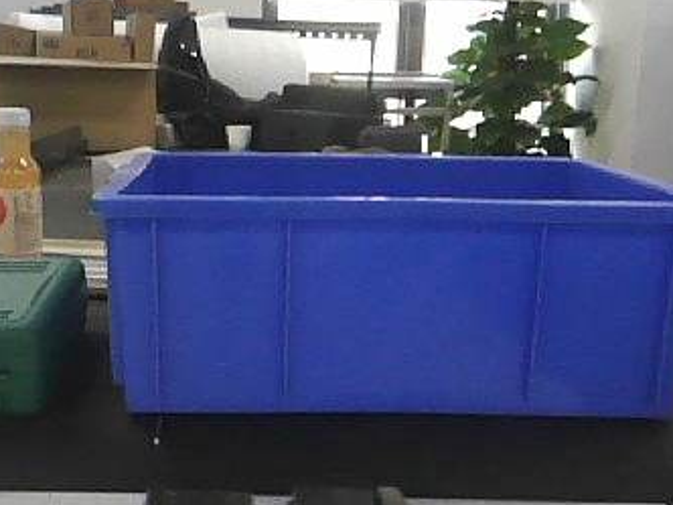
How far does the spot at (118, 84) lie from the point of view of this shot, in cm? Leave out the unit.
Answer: 267
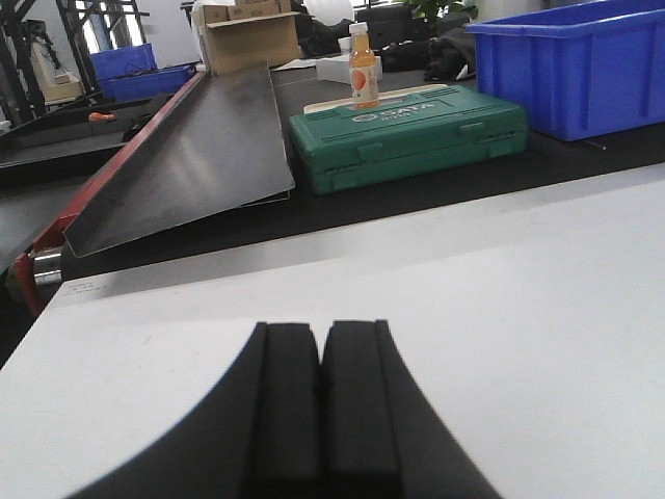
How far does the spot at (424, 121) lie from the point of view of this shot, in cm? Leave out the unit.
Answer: 77
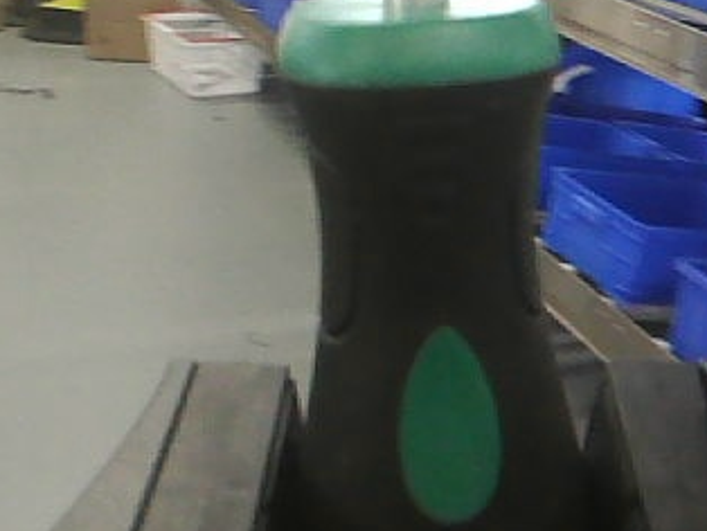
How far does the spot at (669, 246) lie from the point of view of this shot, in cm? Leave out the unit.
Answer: 195
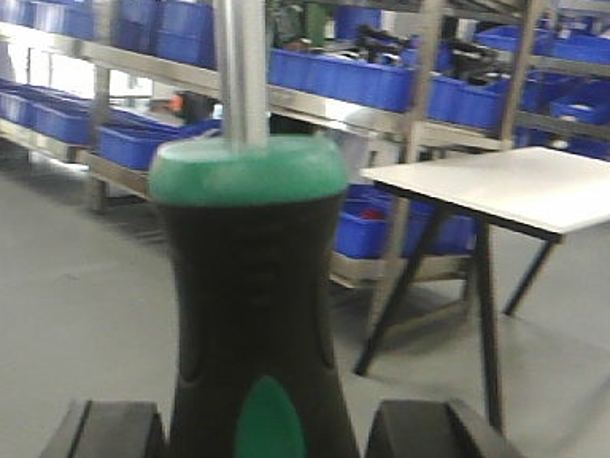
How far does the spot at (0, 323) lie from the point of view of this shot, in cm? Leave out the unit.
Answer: 271
